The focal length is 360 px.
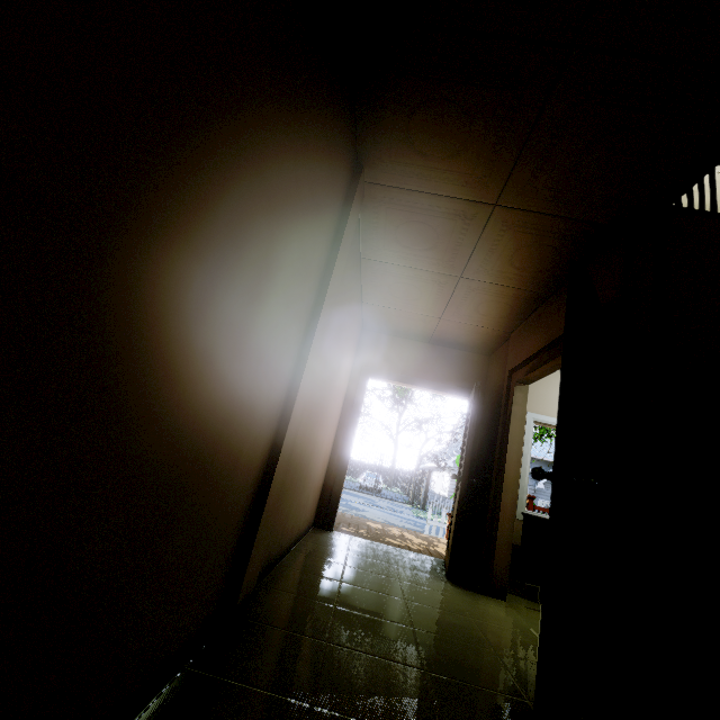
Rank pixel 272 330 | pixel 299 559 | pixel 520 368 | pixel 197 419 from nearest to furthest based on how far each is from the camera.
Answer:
pixel 197 419, pixel 272 330, pixel 299 559, pixel 520 368

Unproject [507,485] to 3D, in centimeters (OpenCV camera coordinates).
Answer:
(150, 127, 364)

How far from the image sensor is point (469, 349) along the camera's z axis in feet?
17.0

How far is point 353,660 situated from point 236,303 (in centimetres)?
173

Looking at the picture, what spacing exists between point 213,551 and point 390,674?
1.03 m

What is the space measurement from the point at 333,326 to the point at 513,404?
221 cm

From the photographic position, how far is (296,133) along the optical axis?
4.39 ft

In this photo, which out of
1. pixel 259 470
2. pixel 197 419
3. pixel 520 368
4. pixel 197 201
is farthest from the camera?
pixel 520 368

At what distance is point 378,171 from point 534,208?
1.11 m

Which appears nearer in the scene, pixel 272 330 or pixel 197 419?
pixel 197 419

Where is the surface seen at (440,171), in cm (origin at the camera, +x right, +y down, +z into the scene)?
(53, -125, 238)

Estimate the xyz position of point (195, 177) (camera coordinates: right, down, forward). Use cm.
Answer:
(-38, -42, 82)

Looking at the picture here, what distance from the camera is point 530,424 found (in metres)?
4.93

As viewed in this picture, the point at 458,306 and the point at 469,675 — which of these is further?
the point at 458,306

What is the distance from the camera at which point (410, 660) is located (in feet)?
5.99

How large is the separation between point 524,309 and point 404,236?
1.61 metres

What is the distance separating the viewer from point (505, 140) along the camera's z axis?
207cm

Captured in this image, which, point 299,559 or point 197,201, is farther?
point 299,559

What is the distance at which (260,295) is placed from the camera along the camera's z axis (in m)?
1.33

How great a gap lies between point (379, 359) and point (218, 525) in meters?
3.98

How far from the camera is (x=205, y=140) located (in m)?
0.83

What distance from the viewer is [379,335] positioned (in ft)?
17.6

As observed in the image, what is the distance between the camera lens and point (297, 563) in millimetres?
2973
